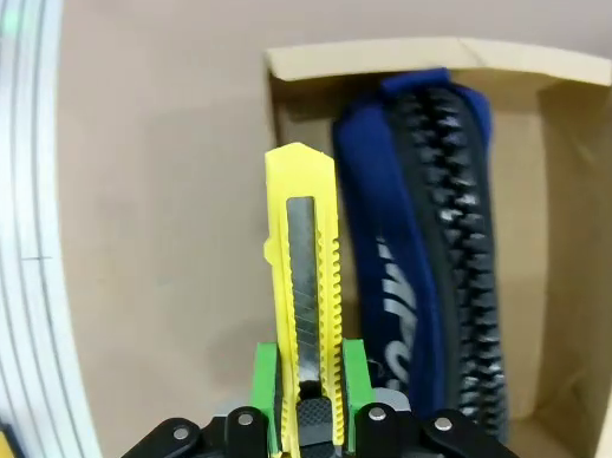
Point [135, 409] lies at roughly 265 millimetres from the camera.
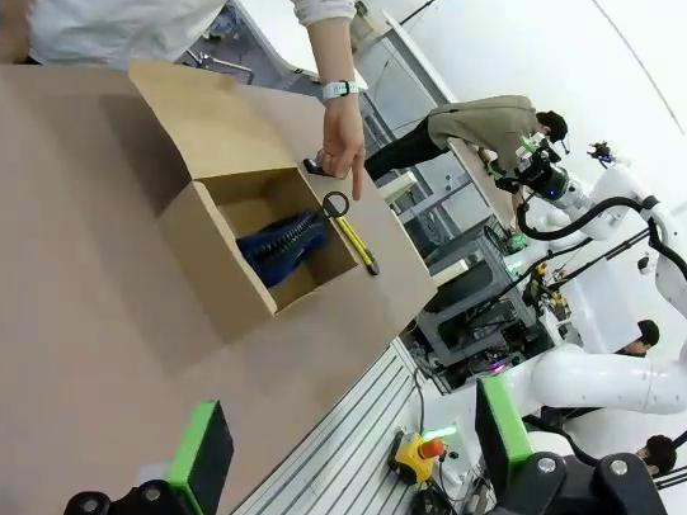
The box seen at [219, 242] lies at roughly 505 millimetres from the camera.
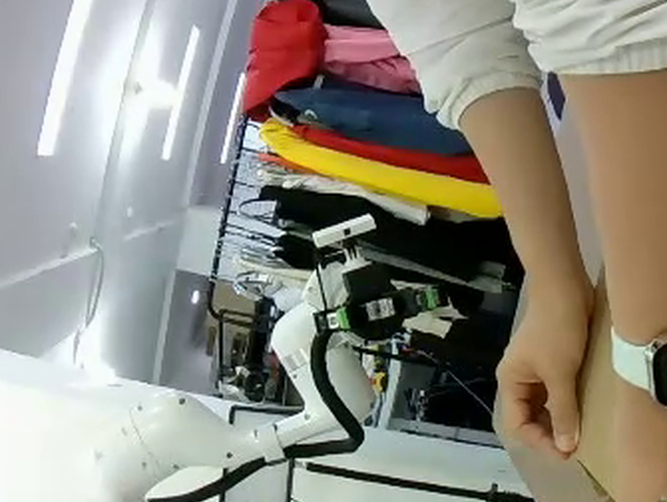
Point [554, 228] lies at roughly 581 millimetres from the camera.
